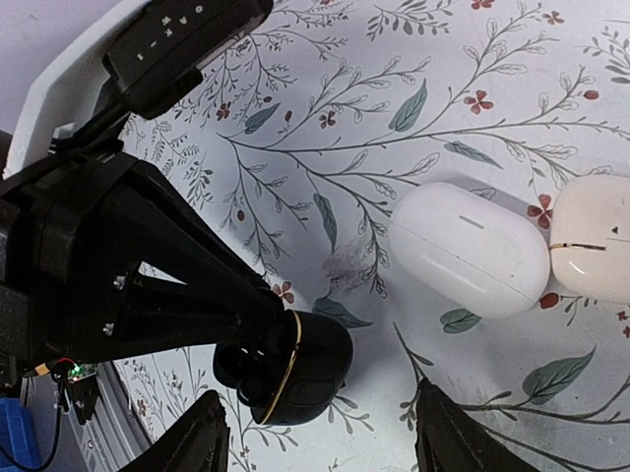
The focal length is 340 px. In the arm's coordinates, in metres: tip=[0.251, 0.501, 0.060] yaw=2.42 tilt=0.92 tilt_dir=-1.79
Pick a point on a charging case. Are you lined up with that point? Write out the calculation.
Charging case: at (477, 253)
Spot straight below the gripper: (383, 385)
Offset right in the picture ≈ 0.048 m
Offset up in the picture ≈ 0.046 m
Picture right, in the arm's axes = (cos(yaw), sin(yaw)) = (cos(2.42), sin(2.42)) = (-0.751, 0.661)
Picture up, in the arm's axes = (-sin(yaw), cos(yaw)) = (-0.661, -0.751)
Move = offset right × picture right + offset up × picture up = 0.048 × (-0.751, 0.661) + 0.046 × (-0.661, -0.751) = (-0.066, -0.003) m
Goal = tip + move = (0.251, 0.501) + (-0.066, -0.003) = (0.185, 0.498) m
Length of the move = √((-0.066)² + (-0.003)²) = 0.066 m
Lined up (within 0.02 m)? 0.066 ≥ 0.02, so no
